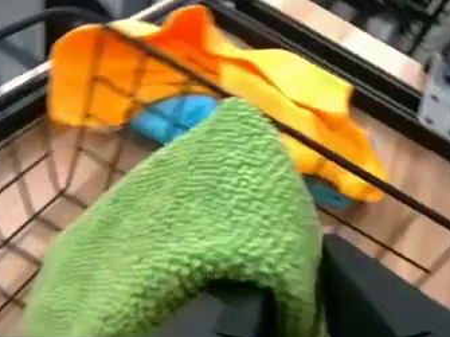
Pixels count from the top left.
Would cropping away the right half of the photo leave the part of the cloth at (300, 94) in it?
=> no
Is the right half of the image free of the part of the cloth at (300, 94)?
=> no
